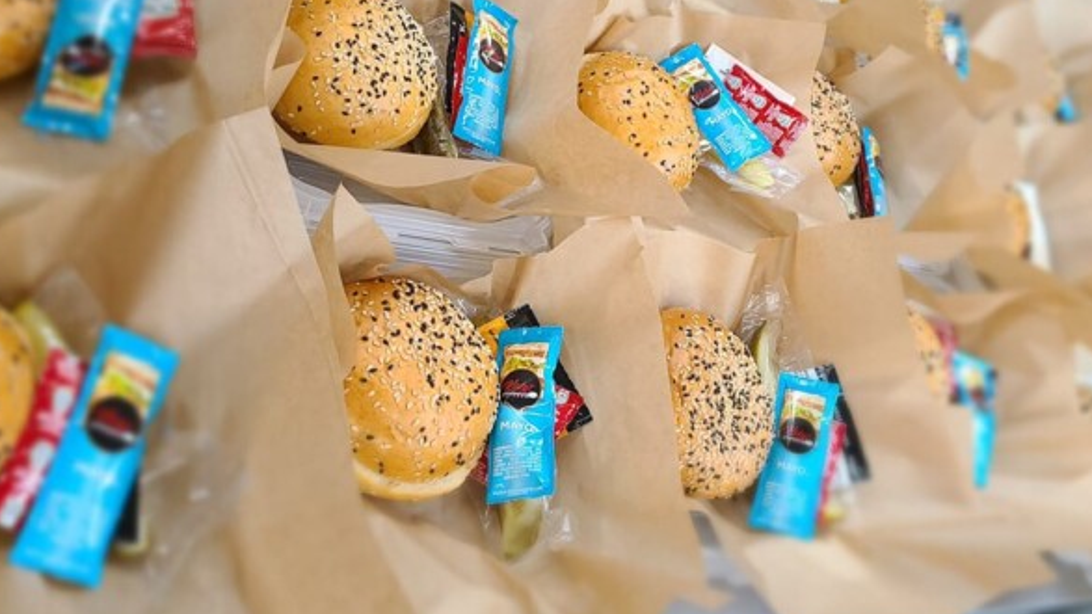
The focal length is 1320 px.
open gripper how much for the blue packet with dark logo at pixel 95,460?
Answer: Somewhere near 3.2 cm.
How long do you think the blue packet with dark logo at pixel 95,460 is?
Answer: I'd guess 9.7 cm.
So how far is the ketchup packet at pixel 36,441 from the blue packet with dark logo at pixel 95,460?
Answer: approx 2.3 cm
